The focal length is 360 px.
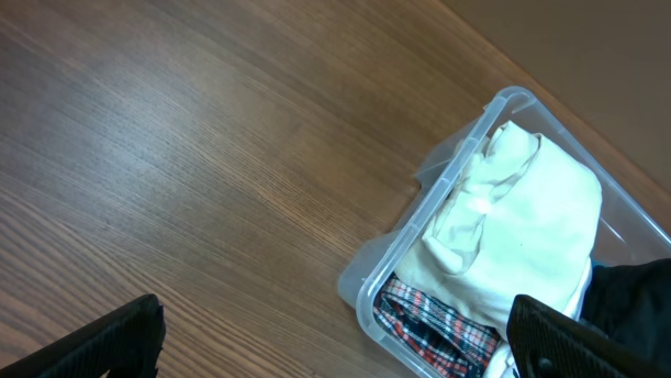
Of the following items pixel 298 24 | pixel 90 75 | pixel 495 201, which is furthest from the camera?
pixel 298 24

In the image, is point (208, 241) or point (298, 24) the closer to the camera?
point (208, 241)

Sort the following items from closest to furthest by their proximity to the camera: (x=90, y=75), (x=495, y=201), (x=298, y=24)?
(x=495, y=201) < (x=90, y=75) < (x=298, y=24)

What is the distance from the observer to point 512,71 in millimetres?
523

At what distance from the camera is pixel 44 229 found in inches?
13.05

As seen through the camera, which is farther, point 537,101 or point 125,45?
point 125,45

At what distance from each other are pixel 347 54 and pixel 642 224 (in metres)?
0.382

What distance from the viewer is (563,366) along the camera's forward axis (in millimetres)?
74

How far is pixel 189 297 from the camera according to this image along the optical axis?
0.356 meters

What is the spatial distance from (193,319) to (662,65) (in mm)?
613

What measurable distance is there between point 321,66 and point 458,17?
0.231m

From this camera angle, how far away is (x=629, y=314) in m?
0.343

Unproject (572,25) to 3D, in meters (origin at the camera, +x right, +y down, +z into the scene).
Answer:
(0.301, -0.207, 0.442)

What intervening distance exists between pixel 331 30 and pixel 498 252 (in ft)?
1.075

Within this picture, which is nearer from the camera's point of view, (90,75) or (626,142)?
(90,75)

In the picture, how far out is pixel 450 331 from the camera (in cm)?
35.0

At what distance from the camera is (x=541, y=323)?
80 millimetres

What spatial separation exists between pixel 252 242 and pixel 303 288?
75mm

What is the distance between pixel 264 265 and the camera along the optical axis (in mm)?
381

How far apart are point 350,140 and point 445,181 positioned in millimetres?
158

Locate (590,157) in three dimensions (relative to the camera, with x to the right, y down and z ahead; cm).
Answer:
(25.6, -3.1, 35.2)

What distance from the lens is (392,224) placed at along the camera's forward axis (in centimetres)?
43.0

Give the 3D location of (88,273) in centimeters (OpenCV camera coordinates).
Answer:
(-23.2, 7.9, 33.6)
